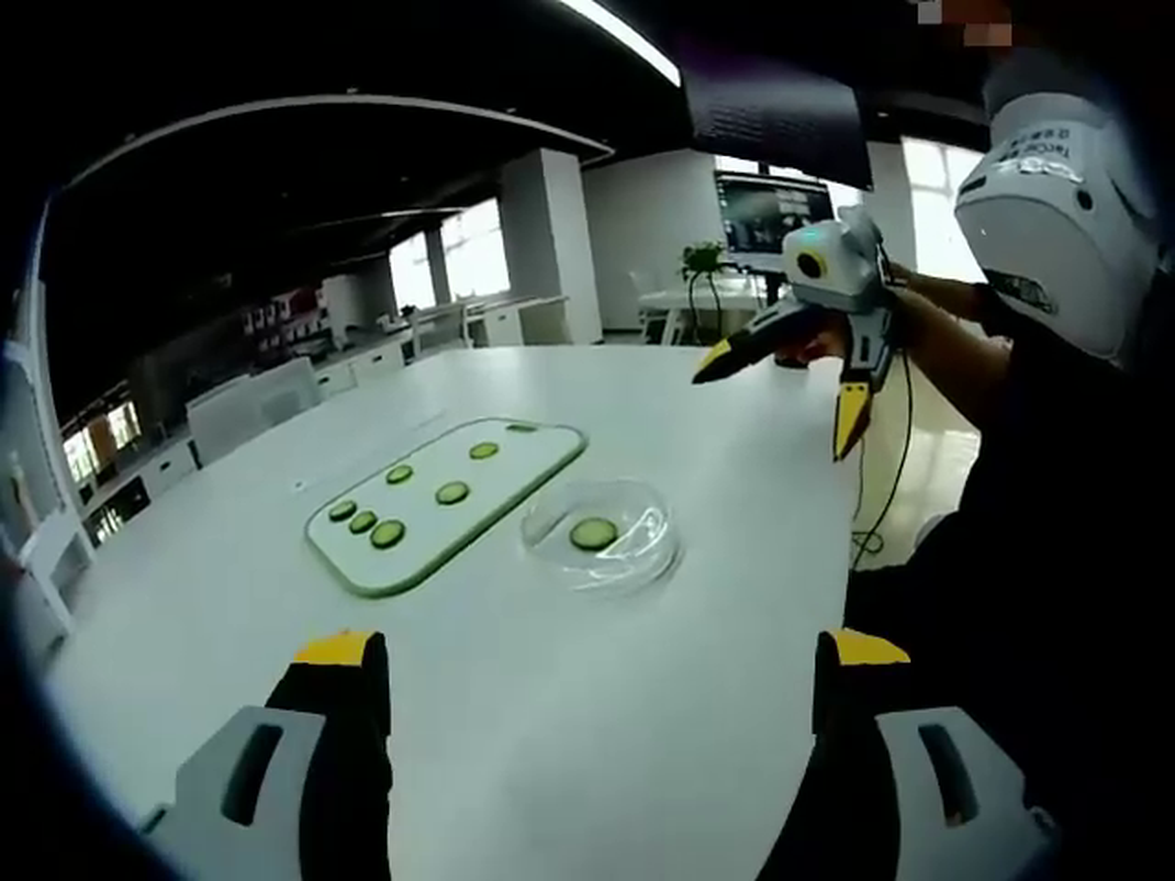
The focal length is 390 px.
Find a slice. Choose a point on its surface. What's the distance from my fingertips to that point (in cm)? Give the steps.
Where the fingertips would meet: at (592, 596), depth ≈ 12.4 cm
Slice: at (593, 533), depth ≈ 26.9 cm
Forward = object depth - fingertip depth = 26.9 - 12.4 = 14.5 cm
Right of the fingertips ≈ -0.2 cm
Down from the fingertips ≈ 1.0 cm
Straight-line distance = sqrt(forward^2 + right^2 + down^2) = sqrt(14.5^2 + (-0.2)^2 + 1.0^2) = 14.5 cm
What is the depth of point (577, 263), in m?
4.328
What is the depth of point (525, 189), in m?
3.857
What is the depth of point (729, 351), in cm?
30.8
